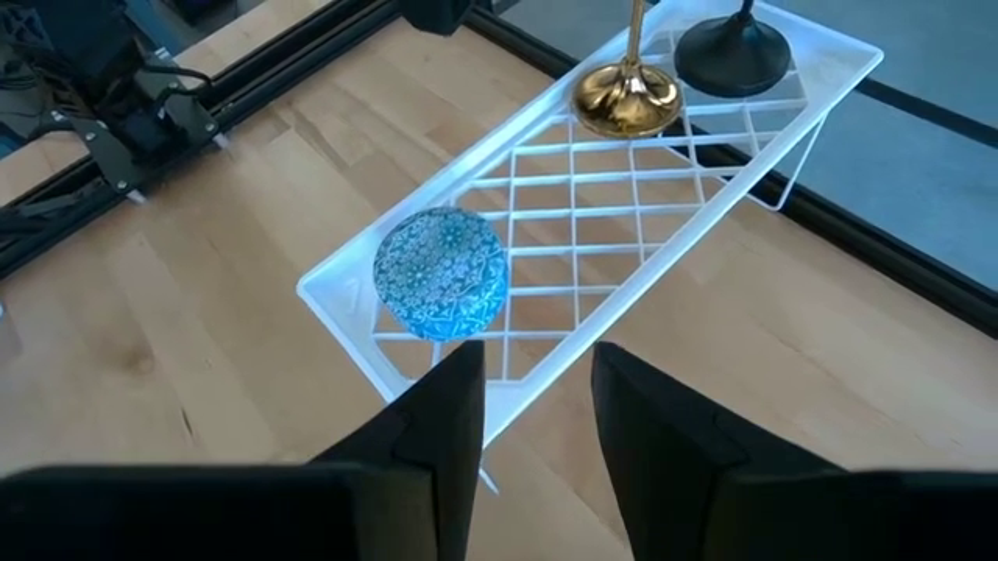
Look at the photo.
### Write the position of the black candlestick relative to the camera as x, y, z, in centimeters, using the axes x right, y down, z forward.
14.4, -13.8, 30.5

